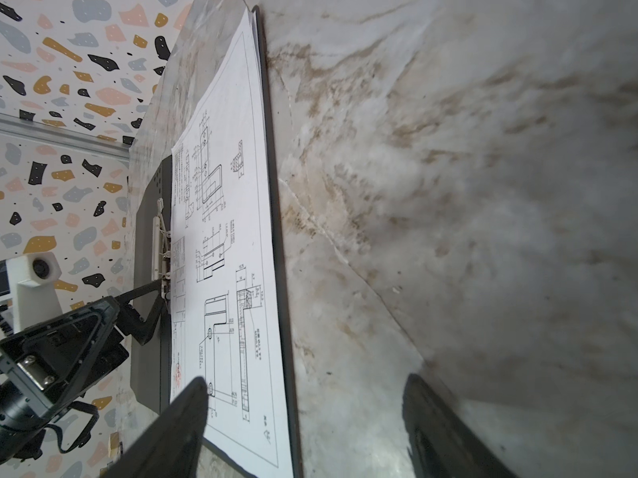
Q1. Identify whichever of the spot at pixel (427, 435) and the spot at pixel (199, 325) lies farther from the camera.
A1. The spot at pixel (199, 325) lies farther out.

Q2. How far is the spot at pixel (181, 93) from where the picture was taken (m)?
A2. I'd estimate 0.352 m.

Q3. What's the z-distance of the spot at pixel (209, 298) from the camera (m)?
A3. That's 0.226 m.

